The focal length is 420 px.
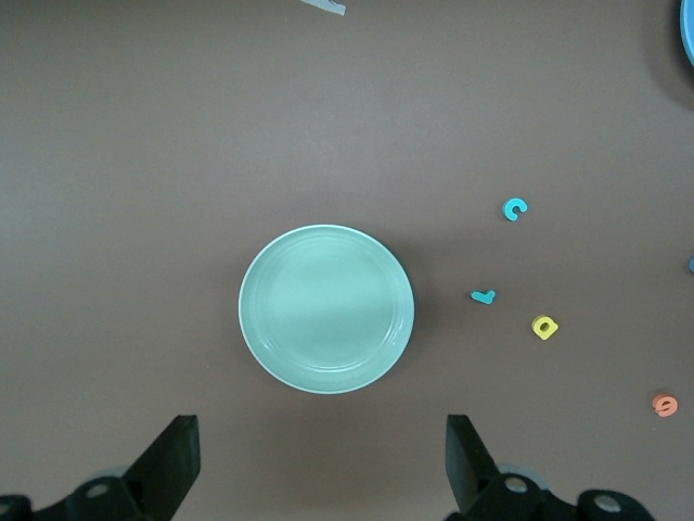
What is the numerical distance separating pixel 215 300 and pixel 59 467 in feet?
1.042

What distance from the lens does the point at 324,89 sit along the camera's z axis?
0.452 meters

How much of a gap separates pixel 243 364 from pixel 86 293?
206mm

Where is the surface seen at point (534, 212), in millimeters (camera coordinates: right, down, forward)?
(207, -60, 472)

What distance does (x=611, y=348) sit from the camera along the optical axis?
501 millimetres

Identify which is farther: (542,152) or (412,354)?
(412,354)

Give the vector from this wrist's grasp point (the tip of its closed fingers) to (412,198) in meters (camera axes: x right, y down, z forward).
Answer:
(0.080, -0.138, 0.308)

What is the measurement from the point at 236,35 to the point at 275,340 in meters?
0.339

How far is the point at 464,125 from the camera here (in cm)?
45.6

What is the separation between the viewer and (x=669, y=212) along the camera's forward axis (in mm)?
470

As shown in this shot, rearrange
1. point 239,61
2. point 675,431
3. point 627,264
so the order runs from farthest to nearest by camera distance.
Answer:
point 675,431 > point 627,264 > point 239,61

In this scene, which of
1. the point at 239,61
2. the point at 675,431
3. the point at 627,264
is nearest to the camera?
the point at 239,61

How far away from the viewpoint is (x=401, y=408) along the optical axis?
0.521 metres

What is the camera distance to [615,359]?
0.503 m

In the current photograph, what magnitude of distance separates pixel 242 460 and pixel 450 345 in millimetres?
305

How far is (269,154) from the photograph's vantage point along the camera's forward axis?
0.466 m

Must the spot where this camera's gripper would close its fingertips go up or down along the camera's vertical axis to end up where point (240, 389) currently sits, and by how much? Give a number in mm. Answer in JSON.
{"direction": "down", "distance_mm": 91}

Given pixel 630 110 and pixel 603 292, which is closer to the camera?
pixel 630 110

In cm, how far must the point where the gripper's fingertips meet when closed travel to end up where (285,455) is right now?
42.0

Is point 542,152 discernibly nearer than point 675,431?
Yes

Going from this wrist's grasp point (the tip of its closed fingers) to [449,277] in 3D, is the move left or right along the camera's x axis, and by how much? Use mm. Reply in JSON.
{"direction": "right", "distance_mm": 125}

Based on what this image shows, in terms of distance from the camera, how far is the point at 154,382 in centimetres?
52.1

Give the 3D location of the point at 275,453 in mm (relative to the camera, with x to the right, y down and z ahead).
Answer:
(-95, 241, 536)

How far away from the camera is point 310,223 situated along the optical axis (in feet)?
1.575

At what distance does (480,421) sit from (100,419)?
483 millimetres

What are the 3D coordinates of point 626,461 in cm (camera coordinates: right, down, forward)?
(35.0, 25.0, 52.9)

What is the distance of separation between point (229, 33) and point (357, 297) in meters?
0.319
